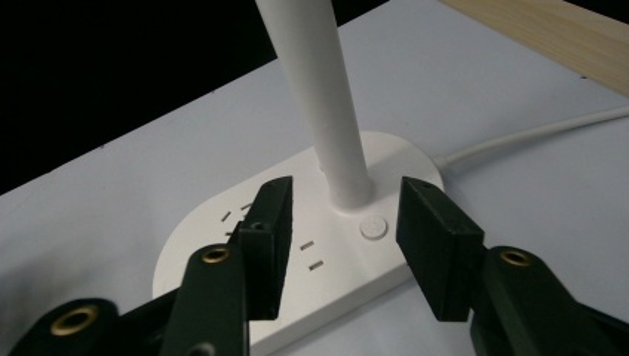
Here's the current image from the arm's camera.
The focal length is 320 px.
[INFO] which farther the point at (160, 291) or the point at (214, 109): the point at (214, 109)
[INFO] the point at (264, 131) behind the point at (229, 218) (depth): 0.086 metres
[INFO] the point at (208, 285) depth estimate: 0.059 metres
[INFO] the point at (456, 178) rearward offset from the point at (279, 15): 0.119 metres
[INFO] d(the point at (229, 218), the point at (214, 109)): 0.163 metres
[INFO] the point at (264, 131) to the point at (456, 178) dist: 0.163 metres
